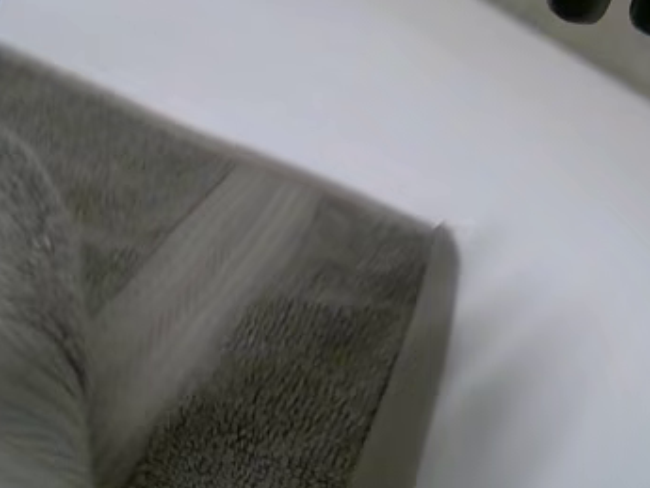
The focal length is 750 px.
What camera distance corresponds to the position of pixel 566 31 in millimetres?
634

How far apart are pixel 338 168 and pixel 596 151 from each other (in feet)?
0.717

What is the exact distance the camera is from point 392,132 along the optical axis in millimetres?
396

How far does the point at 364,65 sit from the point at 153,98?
0.512ft

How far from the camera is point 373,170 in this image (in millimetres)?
361

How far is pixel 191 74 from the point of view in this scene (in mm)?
368

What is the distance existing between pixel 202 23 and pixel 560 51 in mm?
344

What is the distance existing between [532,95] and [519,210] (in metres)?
0.163

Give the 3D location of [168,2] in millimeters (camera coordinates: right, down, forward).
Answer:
(-89, -138, 425)

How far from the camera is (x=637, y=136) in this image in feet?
1.742

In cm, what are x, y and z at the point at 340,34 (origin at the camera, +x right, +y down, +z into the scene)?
(1.0, -13.4, 47.6)

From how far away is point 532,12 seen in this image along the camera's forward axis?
0.648m

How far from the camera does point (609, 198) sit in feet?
1.435

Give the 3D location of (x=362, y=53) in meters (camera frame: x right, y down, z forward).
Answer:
(0.024, -0.120, 0.466)

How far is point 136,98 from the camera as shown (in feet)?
1.131

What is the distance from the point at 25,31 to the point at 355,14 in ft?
0.786

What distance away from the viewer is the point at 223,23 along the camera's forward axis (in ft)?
1.409
